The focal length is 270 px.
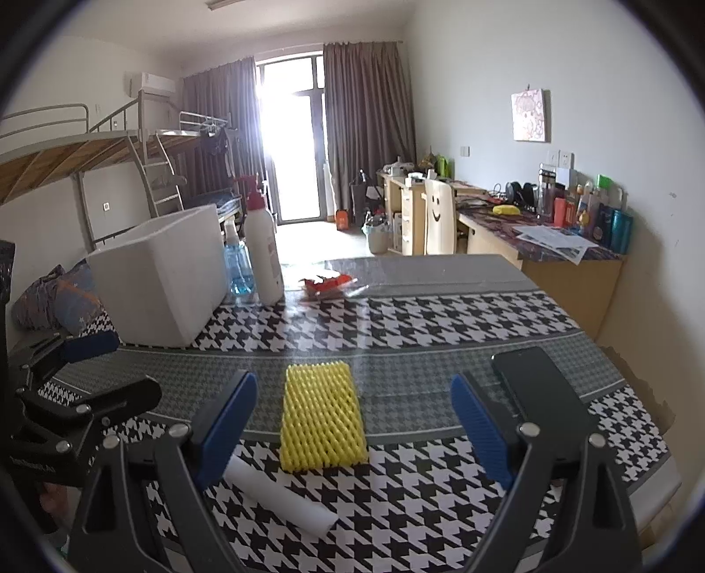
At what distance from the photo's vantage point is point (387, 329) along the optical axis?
0.34 meters

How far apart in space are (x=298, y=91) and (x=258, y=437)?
163.65 inches

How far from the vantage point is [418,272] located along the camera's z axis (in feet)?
1.57

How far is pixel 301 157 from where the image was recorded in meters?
3.42

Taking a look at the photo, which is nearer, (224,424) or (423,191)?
(224,424)

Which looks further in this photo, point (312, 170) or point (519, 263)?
point (312, 170)

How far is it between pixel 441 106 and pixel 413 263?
2.52m

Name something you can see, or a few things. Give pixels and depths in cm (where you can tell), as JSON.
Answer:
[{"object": "small blue bottle", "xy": [238, 264], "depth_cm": 42.1}, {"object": "red packet", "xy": [328, 282], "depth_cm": 40.4}, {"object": "white pump bottle", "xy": [263, 251], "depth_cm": 36.6}, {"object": "black phone", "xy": [535, 383], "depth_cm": 21.6}, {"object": "white foam roll", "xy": [278, 496], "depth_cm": 15.1}, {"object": "yellow foam net sleeve", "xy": [323, 416]}]

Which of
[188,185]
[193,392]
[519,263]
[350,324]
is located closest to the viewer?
[193,392]

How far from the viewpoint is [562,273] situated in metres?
0.57

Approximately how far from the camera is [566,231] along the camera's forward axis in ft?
2.42

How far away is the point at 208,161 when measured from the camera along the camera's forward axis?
123.91 inches

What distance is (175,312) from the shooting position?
0.959ft

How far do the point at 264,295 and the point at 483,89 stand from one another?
1989 mm

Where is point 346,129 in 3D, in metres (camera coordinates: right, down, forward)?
(-0.088, -2.284, 3.108)

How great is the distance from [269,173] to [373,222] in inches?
75.80

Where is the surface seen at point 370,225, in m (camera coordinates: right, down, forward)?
(0.168, -0.732, 2.575)

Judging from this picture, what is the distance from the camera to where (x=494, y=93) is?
46.44 inches
